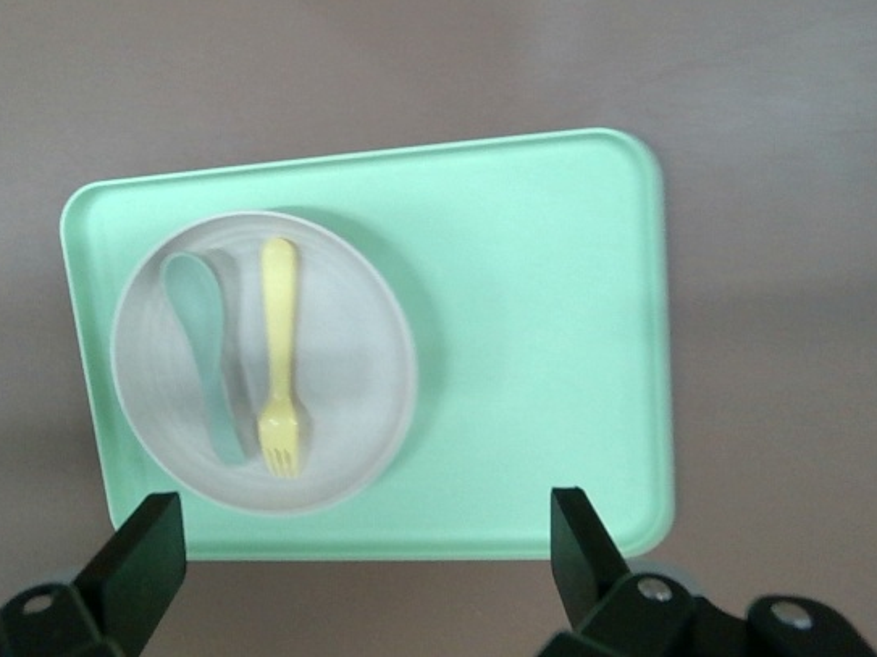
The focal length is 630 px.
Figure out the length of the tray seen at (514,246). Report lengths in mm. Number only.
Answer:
381
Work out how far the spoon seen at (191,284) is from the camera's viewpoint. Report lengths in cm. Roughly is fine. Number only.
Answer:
39
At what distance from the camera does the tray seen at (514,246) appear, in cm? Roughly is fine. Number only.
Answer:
38
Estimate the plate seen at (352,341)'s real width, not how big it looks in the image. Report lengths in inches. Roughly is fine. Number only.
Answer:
8
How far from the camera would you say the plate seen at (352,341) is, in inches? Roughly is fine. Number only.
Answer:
16
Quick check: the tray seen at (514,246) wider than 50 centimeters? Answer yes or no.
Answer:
No
